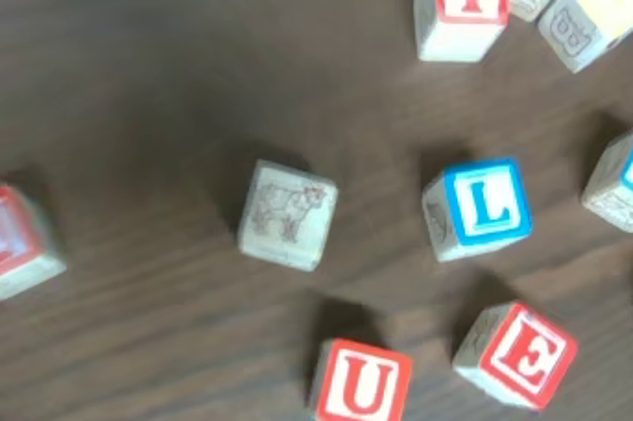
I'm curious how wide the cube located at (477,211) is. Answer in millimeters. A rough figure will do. roughly 38 millimetres
